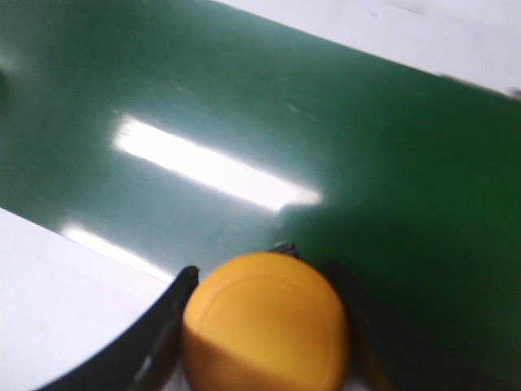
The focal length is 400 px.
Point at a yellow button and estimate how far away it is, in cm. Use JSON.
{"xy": [264, 322], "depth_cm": 8.1}
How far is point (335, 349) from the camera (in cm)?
8.1
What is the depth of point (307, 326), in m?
0.081
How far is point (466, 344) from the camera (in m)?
0.184
